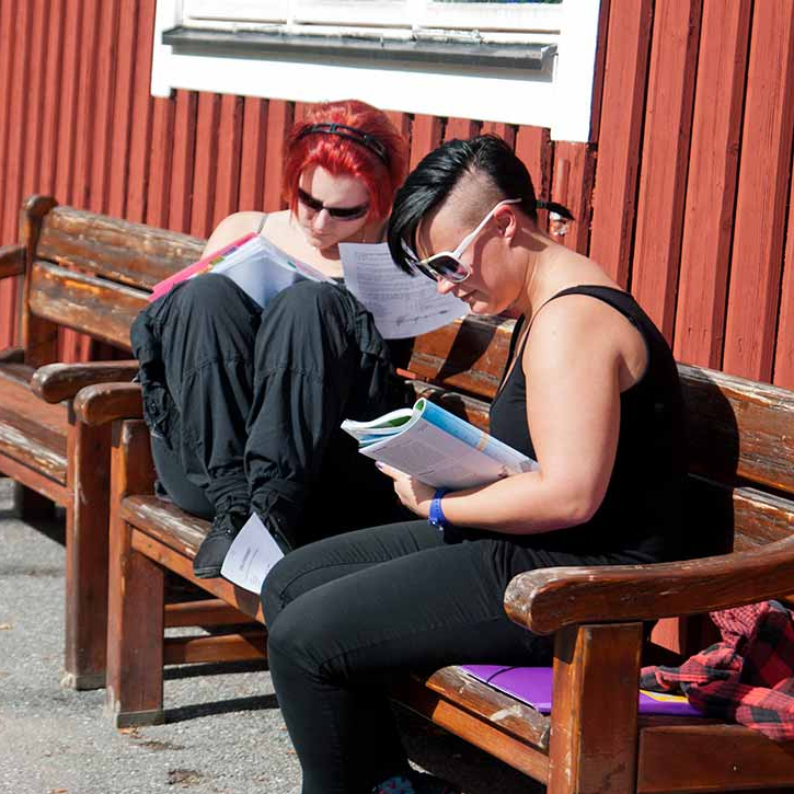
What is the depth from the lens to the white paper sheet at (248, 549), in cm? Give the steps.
Edges: (265, 523), (228, 581)
Real size across the line of sight: about 14.6 cm
Apparent size = sqrt((265 - 228)^2 + (581 - 523)^2) = 69 px
Focal length: about 1930 px
Depth = focal length * real size / apparent size = 1930 * 14.6 / 69 = 408.4 cm
